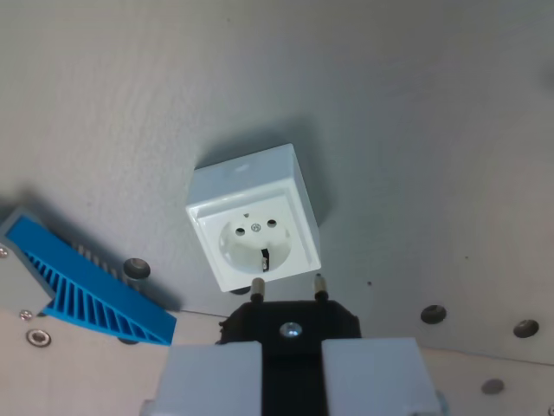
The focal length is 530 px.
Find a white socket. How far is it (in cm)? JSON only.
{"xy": [248, 208], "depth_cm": 27.7}
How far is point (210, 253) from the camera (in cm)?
29.1
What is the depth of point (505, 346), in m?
0.393
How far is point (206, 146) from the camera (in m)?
0.311
